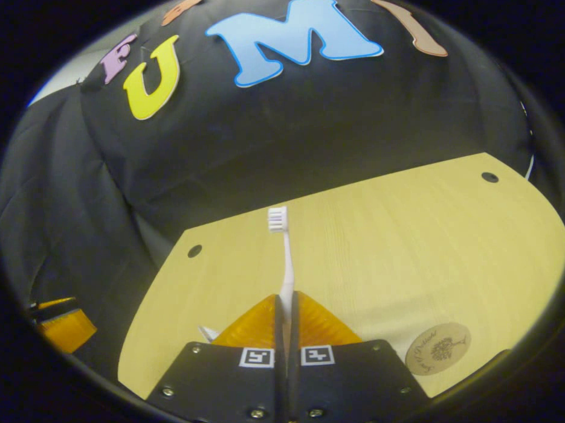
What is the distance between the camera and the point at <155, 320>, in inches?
15.9
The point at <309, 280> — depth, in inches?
12.7
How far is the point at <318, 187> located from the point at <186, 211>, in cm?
48.3
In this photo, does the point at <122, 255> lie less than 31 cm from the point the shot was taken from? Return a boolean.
false
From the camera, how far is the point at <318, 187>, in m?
0.563
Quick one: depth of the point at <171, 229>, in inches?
29.4
